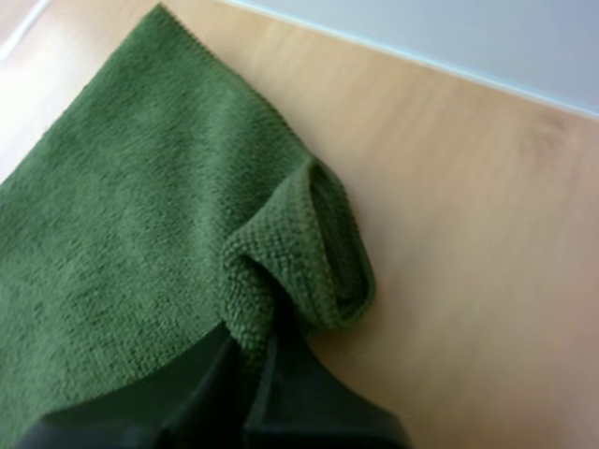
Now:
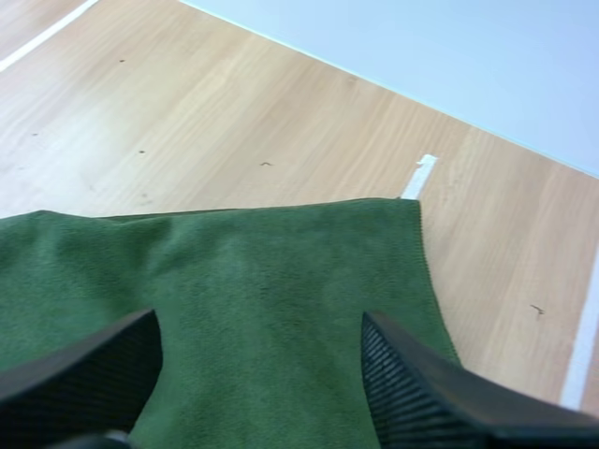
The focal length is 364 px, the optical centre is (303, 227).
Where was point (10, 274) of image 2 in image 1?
out of view
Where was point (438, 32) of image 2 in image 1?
out of view
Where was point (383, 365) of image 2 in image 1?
on the gripper
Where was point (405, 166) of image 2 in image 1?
out of view
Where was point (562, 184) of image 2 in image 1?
out of view
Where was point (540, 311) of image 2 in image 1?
out of view
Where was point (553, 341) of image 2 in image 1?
out of view
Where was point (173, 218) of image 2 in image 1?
out of view
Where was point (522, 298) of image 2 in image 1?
out of view
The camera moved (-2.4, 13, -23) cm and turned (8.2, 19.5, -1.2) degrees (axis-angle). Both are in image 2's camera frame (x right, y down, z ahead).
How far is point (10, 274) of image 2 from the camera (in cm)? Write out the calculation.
Same point in image 1: out of view, so can't triangulate
Depth by eye ≈ 27.2 cm
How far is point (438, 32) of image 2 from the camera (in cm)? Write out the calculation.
Same point in image 1: out of view, so can't triangulate
Depth by eye ≈ 41.8 cm
